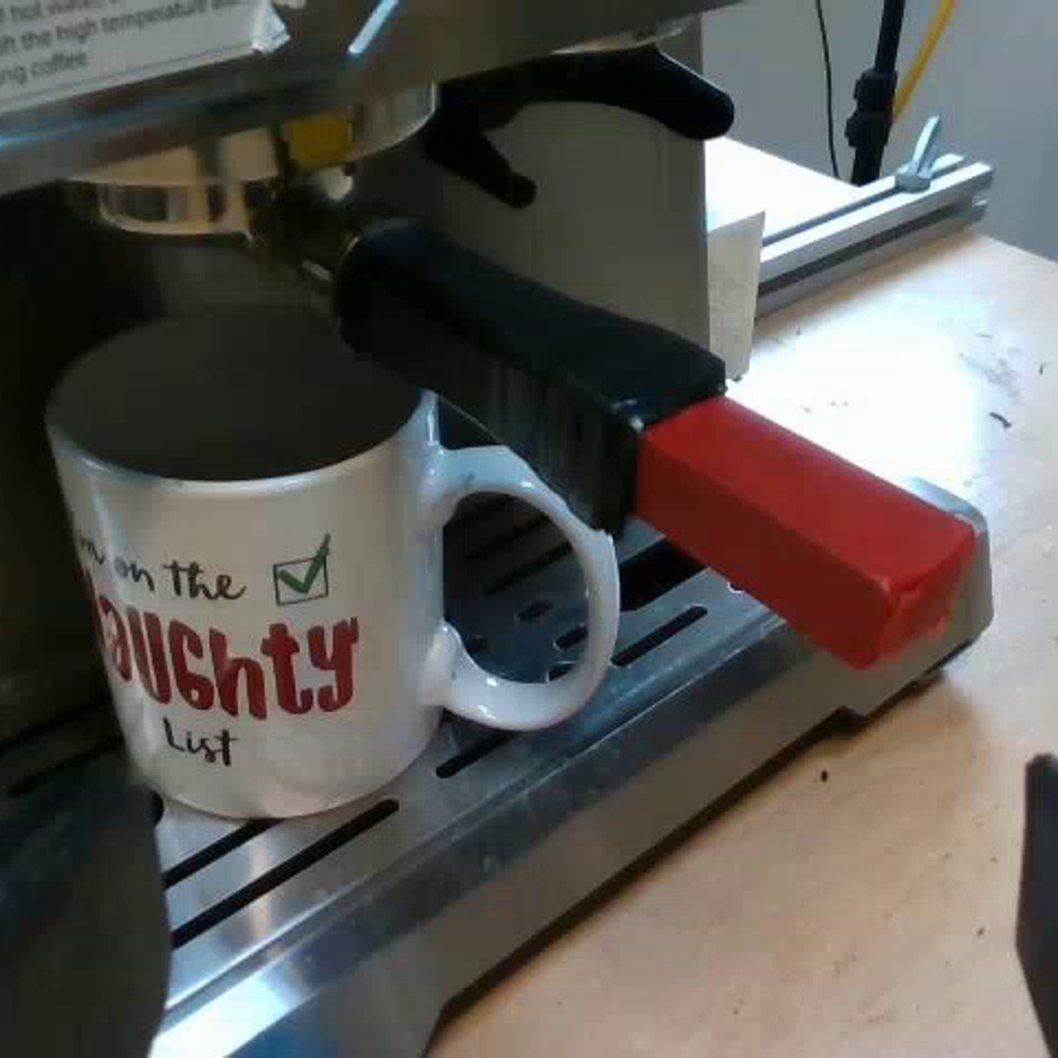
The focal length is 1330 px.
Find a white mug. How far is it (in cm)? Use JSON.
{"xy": [263, 486], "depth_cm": 26.0}
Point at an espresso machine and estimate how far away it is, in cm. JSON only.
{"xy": [287, 111], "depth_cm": 20.3}
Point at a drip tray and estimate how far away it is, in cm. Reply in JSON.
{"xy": [331, 931], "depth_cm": 29.2}
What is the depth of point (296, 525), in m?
0.267
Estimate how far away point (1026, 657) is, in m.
0.453
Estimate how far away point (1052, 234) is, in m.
1.458
